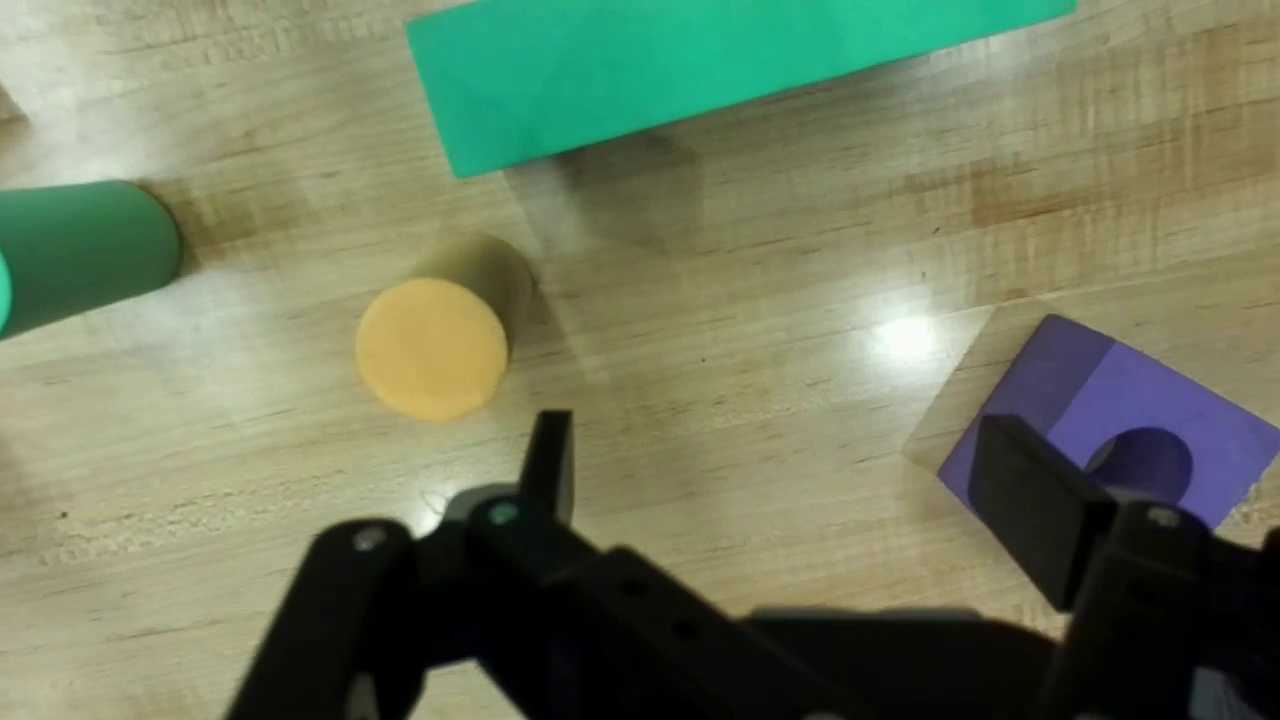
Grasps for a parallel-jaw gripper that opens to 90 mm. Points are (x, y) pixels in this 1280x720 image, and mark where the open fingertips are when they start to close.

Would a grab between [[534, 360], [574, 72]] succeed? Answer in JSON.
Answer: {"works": false, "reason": "finger_hits_object"}

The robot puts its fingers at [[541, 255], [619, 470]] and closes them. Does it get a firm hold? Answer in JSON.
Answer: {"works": false, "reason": "slips"}

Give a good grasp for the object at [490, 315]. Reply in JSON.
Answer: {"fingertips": [[373, 254], [534, 393]]}

